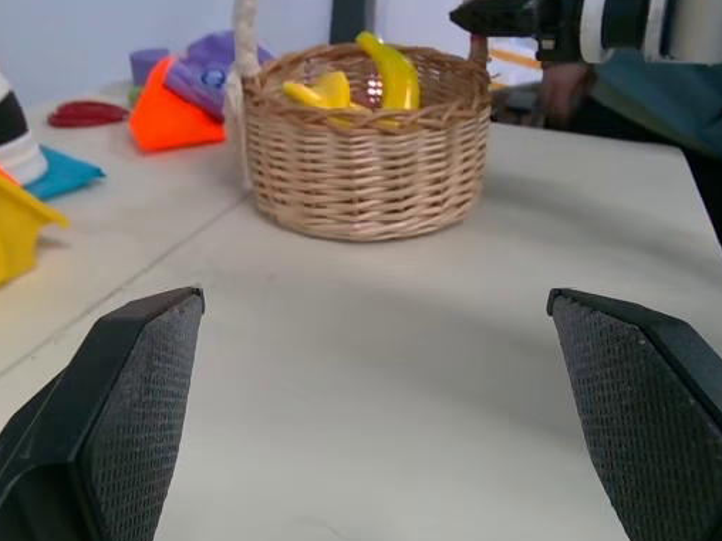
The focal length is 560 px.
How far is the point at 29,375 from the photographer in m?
0.28

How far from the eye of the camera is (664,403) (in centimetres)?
7.2

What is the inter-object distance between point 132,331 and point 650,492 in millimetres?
71

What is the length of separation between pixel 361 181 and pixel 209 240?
11.9 cm

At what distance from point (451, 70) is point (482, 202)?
0.372 feet

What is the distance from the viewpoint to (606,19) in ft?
1.18

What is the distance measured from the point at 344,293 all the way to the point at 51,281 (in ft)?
0.62

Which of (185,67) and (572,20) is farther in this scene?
(185,67)

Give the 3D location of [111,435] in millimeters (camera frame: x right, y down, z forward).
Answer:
(-29, 19, 63)

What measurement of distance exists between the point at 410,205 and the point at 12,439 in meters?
0.36

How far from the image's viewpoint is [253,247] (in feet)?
1.31

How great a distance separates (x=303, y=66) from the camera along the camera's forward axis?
47.5 centimetres

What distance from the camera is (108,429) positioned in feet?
0.21

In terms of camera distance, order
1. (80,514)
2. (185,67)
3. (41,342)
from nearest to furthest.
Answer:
(80,514)
(41,342)
(185,67)

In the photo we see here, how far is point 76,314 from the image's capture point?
1.061 ft

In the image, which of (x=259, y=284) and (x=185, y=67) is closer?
(x=259, y=284)

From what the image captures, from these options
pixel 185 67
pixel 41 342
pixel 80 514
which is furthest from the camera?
pixel 185 67

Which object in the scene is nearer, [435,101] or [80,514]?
[80,514]

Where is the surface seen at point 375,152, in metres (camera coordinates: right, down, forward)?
(0.009, -0.079, 0.376)

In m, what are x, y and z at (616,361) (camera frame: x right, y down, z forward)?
(0.037, 0.013, 0.083)

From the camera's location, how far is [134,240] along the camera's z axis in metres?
0.40

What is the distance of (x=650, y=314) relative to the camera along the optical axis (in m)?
0.08

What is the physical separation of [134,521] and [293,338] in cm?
24.3
